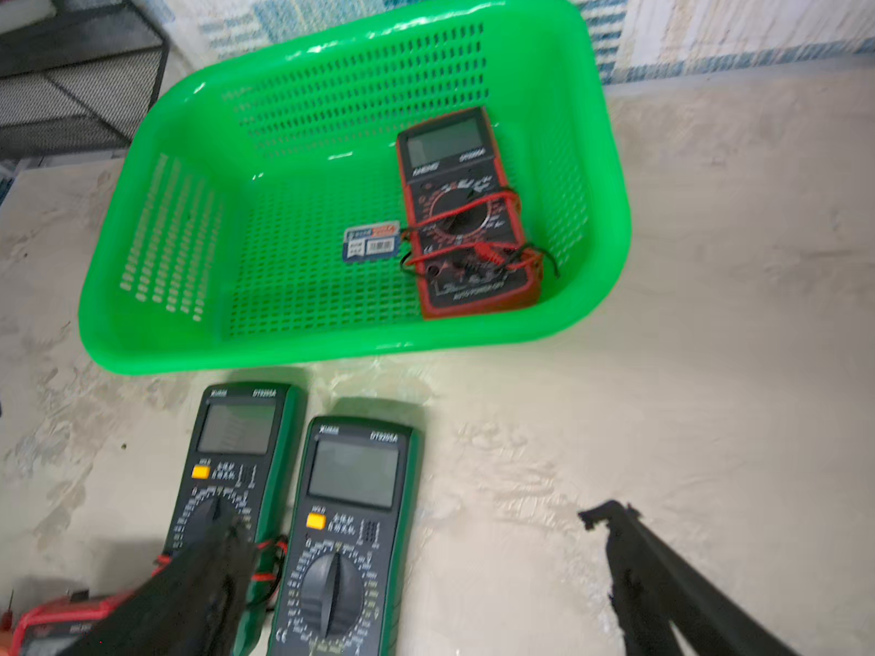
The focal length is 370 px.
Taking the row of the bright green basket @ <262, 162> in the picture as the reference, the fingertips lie below it.
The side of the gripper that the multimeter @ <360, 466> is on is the left.
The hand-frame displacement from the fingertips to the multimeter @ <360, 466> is 4.7 centimeters left, 11.1 centimeters down and 12.9 centimeters forward.
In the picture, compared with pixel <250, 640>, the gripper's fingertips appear higher.
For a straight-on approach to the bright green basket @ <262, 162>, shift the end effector 18.1 centimeters left and 5.7 centimeters up.
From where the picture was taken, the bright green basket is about 40.3 centimeters away.
